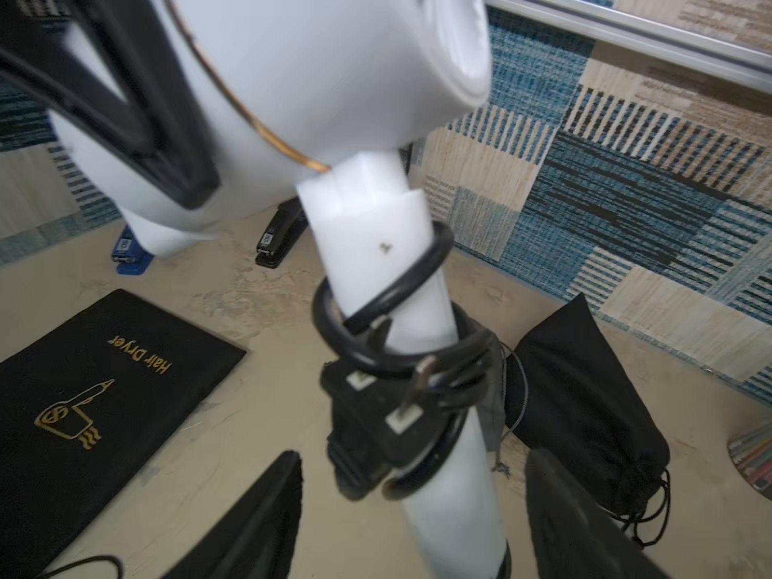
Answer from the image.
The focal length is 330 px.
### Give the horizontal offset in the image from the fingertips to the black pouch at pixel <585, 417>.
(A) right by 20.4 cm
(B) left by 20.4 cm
A

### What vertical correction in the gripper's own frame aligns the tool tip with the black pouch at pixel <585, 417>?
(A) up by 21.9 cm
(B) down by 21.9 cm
B

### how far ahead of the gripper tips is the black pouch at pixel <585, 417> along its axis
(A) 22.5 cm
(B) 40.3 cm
A

